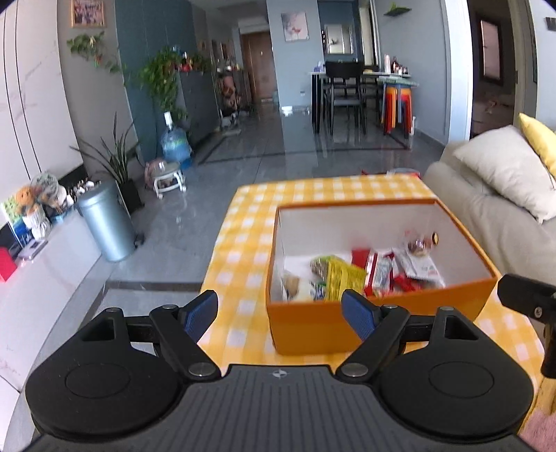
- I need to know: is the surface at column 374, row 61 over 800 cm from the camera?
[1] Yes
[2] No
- [2] No
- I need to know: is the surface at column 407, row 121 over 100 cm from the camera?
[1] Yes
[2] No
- [1] Yes
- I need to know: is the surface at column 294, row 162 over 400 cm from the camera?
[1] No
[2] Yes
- [1] No
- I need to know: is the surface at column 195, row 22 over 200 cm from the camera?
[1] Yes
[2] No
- [1] Yes
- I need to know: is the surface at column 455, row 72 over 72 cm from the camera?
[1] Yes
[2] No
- [1] Yes
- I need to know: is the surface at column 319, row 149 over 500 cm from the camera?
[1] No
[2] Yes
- [1] No
